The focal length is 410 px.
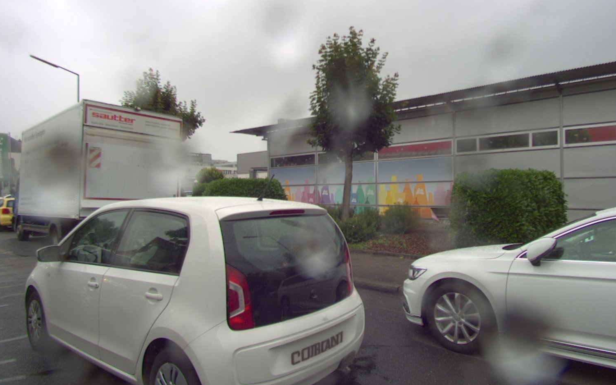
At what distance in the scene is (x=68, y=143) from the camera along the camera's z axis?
9947 mm

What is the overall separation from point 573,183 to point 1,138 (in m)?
41.4

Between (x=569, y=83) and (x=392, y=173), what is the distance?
24.3 ft

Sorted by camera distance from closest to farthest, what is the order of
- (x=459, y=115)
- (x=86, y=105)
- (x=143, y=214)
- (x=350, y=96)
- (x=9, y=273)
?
(x=143, y=214) < (x=9, y=273) < (x=86, y=105) < (x=350, y=96) < (x=459, y=115)

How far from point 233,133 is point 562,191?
59.0 feet

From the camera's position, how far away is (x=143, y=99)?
20307mm

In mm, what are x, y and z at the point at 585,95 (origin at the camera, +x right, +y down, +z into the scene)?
(9017, -3058, 13107)

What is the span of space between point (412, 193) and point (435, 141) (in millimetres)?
2347

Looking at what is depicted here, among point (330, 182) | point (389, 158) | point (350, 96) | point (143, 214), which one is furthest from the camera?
point (330, 182)

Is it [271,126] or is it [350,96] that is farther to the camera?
[271,126]

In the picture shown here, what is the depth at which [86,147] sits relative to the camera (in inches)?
382

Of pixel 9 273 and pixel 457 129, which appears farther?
pixel 457 129

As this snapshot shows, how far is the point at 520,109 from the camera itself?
14456mm

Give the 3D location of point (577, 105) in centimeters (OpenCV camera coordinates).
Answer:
(887, -278, 1327)

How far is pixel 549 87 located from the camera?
1360 centimetres

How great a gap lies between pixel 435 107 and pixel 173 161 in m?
10.6

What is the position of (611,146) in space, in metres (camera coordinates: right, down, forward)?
(9.54, -1.39, 12.69)

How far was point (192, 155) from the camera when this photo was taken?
11.4 meters

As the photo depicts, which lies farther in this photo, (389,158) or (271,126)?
(271,126)

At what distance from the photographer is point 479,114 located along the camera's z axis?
15467 mm

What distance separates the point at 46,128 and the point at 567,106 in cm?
1628

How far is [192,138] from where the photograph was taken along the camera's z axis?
1156 cm

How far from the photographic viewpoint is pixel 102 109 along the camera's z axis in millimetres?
9989
